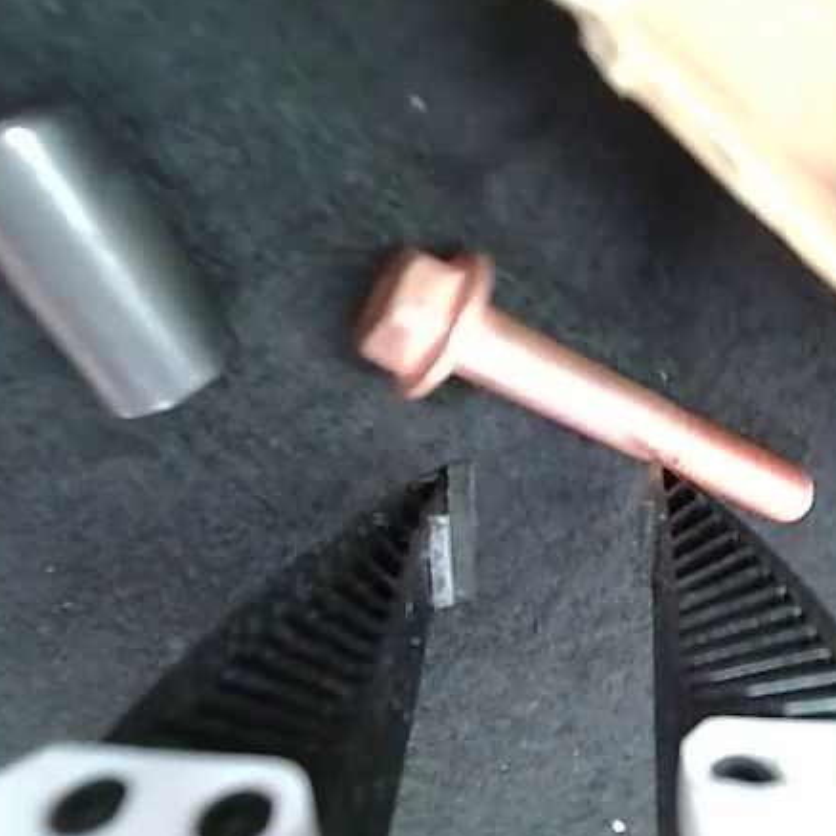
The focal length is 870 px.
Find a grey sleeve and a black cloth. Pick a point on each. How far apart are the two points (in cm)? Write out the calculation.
Grey sleeve: pixel (88, 255), depth ≈ 10.2 cm
Black cloth: pixel (176, 563), depth ≈ 13.9 cm
Gap across the image ≈ 4.4 cm
Depth gap = 13.9 - 10.2 = 3.7 cm
Straight-line distance = √(gap across the image² + depth gap²) = √(4.4² + 3.7²) = 5.7 cm
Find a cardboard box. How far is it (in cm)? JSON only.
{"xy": [806, 142], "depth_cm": 11.7}
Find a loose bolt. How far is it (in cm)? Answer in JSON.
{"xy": [576, 379], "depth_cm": 12.3}
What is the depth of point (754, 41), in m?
0.111
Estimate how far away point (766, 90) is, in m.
0.114
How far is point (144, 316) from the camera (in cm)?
10.6
